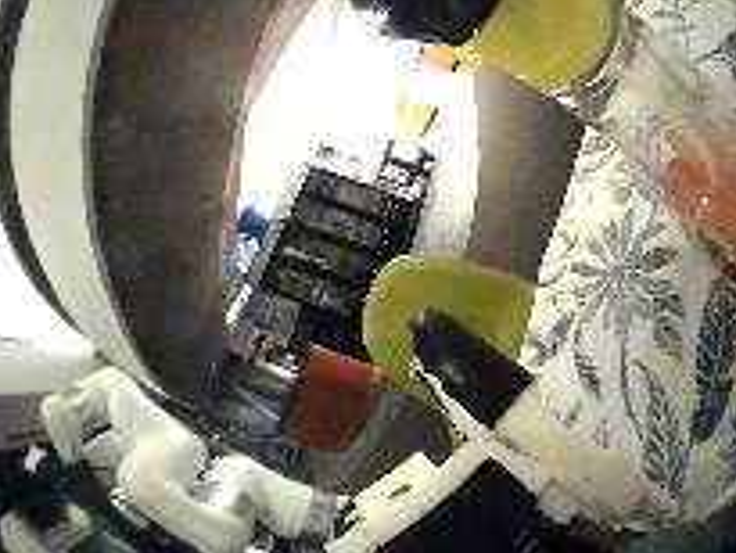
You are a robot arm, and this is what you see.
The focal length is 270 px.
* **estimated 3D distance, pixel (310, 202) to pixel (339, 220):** 1.6 ft
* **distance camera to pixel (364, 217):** 12.9 ft
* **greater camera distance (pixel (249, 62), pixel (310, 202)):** Pixel (310, 202)
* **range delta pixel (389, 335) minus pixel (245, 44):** -2.9 ft
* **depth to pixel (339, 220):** 13.0 ft
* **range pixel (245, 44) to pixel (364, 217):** 8.8 ft
